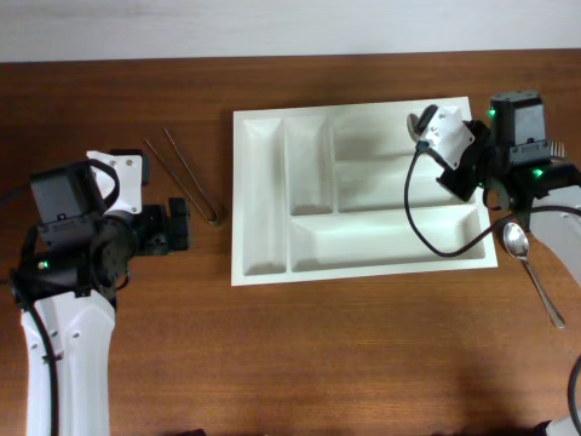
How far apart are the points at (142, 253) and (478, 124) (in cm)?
47.2
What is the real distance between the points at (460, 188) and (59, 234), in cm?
49.8
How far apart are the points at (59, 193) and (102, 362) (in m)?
0.175
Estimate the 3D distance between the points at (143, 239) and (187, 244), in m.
0.055
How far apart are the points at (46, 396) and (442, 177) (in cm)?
52.1
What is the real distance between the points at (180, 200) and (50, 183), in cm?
17.6
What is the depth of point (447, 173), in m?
0.754
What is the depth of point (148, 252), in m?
0.683
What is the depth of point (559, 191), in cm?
58.7
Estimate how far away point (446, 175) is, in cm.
75.4
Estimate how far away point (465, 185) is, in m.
0.776
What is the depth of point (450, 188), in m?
0.764
